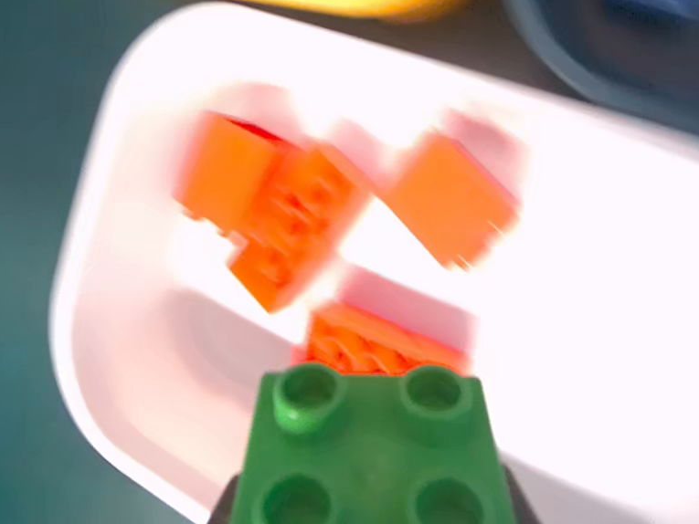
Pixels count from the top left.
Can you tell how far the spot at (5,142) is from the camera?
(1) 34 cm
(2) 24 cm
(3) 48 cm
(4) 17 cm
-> 1
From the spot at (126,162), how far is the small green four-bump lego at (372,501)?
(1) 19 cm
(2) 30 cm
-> 1
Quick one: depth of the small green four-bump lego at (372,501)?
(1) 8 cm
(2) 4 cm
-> 1
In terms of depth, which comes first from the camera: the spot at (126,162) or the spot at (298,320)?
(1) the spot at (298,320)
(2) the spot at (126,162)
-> 2
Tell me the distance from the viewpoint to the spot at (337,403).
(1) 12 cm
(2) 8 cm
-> 2
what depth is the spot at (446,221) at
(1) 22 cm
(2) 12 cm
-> 1
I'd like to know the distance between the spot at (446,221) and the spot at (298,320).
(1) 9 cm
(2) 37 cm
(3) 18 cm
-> 1
